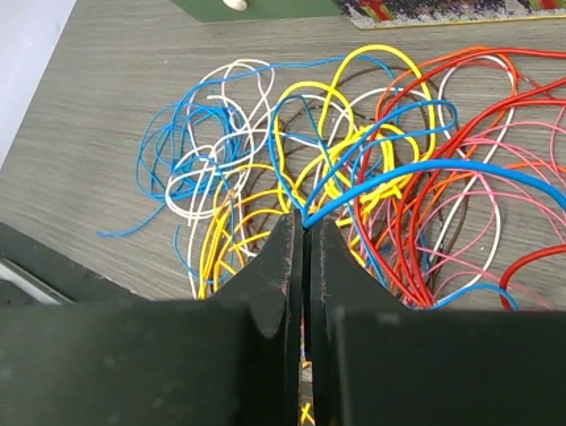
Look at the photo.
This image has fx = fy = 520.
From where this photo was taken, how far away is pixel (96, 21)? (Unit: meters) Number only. 0.649
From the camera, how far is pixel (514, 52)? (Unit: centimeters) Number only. 28.9
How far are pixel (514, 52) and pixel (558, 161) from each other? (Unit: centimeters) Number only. 7.3
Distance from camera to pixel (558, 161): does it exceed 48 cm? No.
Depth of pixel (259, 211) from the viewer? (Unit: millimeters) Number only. 379
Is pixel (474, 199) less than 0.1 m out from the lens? No.
